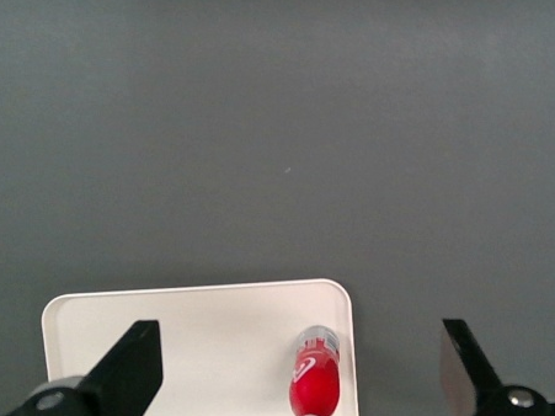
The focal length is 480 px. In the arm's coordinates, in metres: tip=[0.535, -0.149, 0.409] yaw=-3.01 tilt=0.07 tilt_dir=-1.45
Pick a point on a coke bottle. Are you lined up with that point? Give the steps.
Coke bottle: pixel (315, 373)
Going straight down, the gripper lands at: (319, 189)
Gap right in the picture ≈ -0.006 m
Gap up in the picture ≈ -0.178 m
Picture right, in the arm's axes = (cos(yaw), sin(yaw)) = (cos(-3.01), sin(-3.01)) = (-0.991, -0.131)
Picture up, in the arm's axes = (-sin(yaw), cos(yaw)) = (0.131, -0.991)
Move = gap right × picture right + gap up × picture up = -0.006 × (-0.991, -0.131) + (-0.178) × (0.131, -0.991) = (-0.017, 0.177) m
Target = tip + move = (0.535, -0.149) + (-0.017, 0.177) = (0.518, 0.028) m
Distance to move = √((-0.017)² + 0.177²) = 0.178 m
Lined up (within 0.02 m)? 0.178 ≥ 0.02, so no
